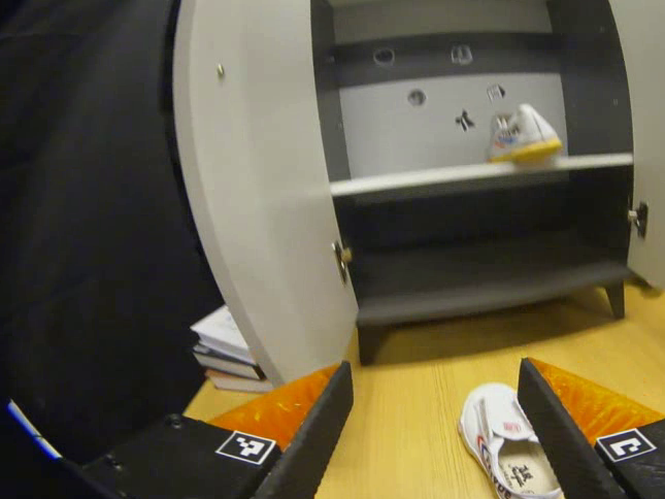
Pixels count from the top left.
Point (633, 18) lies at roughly 19.2 cm from the camera.
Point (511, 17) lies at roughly 44.8 cm from the camera.
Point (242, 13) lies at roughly 20.2 cm from the camera.
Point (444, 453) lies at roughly 32.5 cm from the camera.
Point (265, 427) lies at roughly 10.2 cm from the camera.
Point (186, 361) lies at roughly 79.1 cm from the camera.
